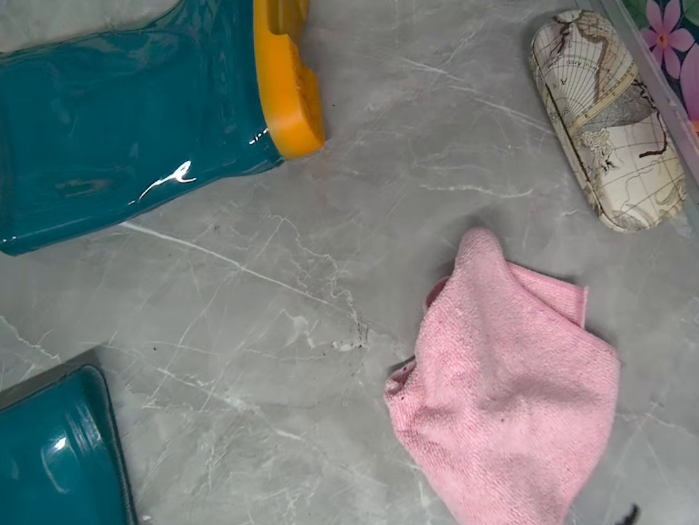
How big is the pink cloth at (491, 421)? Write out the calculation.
Physical size ≈ 16.8 cm
Edge pixels: (448, 506), (563, 282)
Apparent size = √((563 − 448)² + (506 − 282)²) = 252 px
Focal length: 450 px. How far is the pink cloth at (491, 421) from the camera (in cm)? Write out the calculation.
Distance from the camera = focal length × physical size / apparent size = 450 × 16.8 / 252 = 30.0 cm
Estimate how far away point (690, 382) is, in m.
0.308
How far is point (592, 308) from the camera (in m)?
0.322
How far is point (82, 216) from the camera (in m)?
0.349
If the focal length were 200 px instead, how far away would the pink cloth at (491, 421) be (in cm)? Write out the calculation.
Distance from the camera = focal length × physical size / apparent size = 200 × 16.8 / 252 = 13.3 cm
